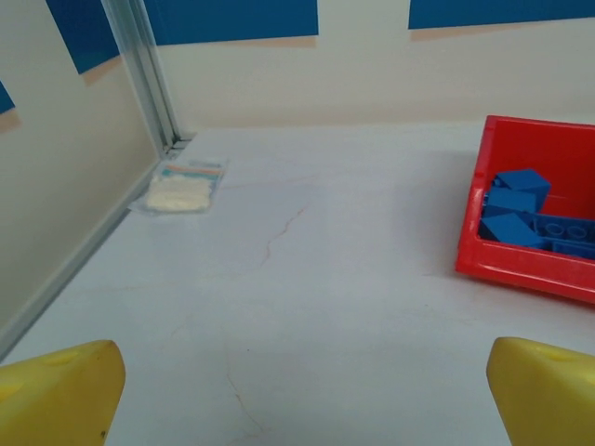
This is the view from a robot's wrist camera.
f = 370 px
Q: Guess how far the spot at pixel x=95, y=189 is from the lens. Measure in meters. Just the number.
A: 0.476
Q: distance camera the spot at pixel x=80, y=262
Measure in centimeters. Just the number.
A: 39.5
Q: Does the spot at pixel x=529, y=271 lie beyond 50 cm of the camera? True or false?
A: false
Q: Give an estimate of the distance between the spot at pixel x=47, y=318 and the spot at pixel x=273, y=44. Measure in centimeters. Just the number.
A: 44.6
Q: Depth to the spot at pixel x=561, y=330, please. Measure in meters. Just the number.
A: 0.258
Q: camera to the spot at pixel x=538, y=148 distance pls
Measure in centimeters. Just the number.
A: 35.4
